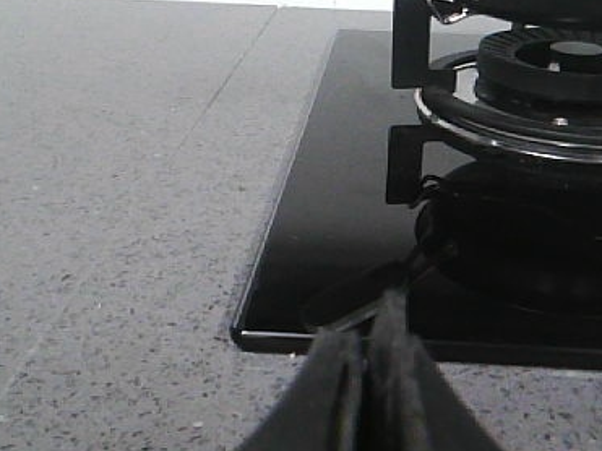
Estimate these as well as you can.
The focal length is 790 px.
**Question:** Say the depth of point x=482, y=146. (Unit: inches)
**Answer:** It's 15.3 in away.

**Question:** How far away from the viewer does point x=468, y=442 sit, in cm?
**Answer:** Approximately 8.6 cm.

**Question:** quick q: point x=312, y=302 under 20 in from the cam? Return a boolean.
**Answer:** True

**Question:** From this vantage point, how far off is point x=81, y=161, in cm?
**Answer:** About 39.5 cm from the camera.

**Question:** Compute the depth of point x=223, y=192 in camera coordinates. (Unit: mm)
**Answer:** Looks like 361 mm.

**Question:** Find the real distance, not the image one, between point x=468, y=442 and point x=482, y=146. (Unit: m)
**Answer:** Roughly 0.316 m in a straight line.

